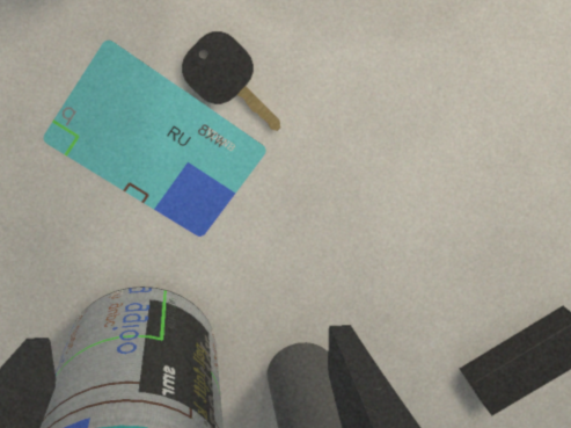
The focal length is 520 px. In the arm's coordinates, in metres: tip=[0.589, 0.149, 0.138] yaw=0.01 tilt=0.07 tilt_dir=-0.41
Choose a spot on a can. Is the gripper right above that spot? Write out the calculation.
Can: at (137, 374)
Spot straight below the gripper: (189, 230)
Offset right in the picture ≈ -0.021 m
Offset up in the picture ≈ -0.026 m
Picture right, in the arm's axes = (cos(yaw), sin(yaw)) = (cos(0.01), sin(0.01)) = (1.000, 0.010)
Picture up, in the arm's axes = (-sin(yaw), cos(yaw)) = (-0.010, 1.000)
Move = offset right × picture right + offset up × picture up = -0.021 × (1.000, 0.010) + (-0.026) × (-0.010, 1.000) = (-0.021, -0.026) m
Target = tip + move = (0.589, 0.149) + (-0.021, -0.026) = (0.568, 0.123) m
Distance to move = √((-0.021)² + (-0.026)²) = 0.033 m
Lined up (within 0.02 m)? 0.033 ≥ 0.02, so no
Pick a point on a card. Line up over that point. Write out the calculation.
Card: at (153, 139)
Spot straight below the gripper: (189, 230)
Offset right in the picture ≈ -0.014 m
Offset up in the picture ≈ 0.046 m
Picture right, in the arm's axes = (cos(yaw), sin(yaw)) = (cos(0.01), sin(0.01)) = (1.000, 0.010)
Picture up, in the arm's axes = (-sin(yaw), cos(yaw)) = (-0.010, 1.000)
Move = offset right × picture right + offset up × picture up = -0.014 × (1.000, 0.010) + 0.046 × (-0.010, 1.000) = (-0.014, 0.046) m
Target = tip + move = (0.589, 0.149) + (-0.014, 0.046) = (0.575, 0.195) m
Distance to move = √((-0.014)² + 0.046²) = 0.048 m
Lined up to begin with (within 0.02 m)? 0.048 ≥ 0.02, so no
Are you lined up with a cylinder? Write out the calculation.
Cylinder: at (304, 396)
Spot straight below the gripper: (189, 230)
Offset right in the picture ≈ 0.047 m
Offset up in the picture ≈ -0.067 m
Picture right, in the arm's axes = (cos(yaw), sin(yaw)) = (cos(0.01), sin(0.01)) = (1.000, 0.010)
Picture up, in the arm's axes = (-sin(yaw), cos(yaw)) = (-0.010, 1.000)
Move = offset right × picture right + offset up × picture up = 0.047 × (1.000, 0.010) + (-0.067) × (-0.010, 1.000) = (0.048, -0.067) m
Target = tip + move = (0.589, 0.149) + (0.048, -0.067) = (0.637, 0.082) m
Distance to move = √(0.048² + (-0.067)²) = 0.082 m
Lined up (within 0.02 m)? 0.082 ≥ 0.02, so no
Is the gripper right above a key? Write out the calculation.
Key: at (224, 73)
Spot straight below the gripper: (189, 230)
Offset right in the picture ≈ 0.019 m
Offset up in the picture ≈ 0.074 m
Picture right, in the arm's axes = (cos(yaw), sin(yaw)) = (cos(0.01), sin(0.01)) = (1.000, 0.010)
Picture up, in the arm's axes = (-sin(yaw), cos(yaw)) = (-0.010, 1.000)
Move = offset right × picture right + offset up × picture up = 0.019 × (1.000, 0.010) + 0.074 × (-0.010, 1.000) = (0.018, 0.074) m
Target = tip + move = (0.589, 0.149) + (0.018, 0.074) = (0.607, 0.223) m
Distance to move = √(0.018² + 0.074²) = 0.076 m
Lined up (within 0.02 m)? 0.076 ≥ 0.02, so no
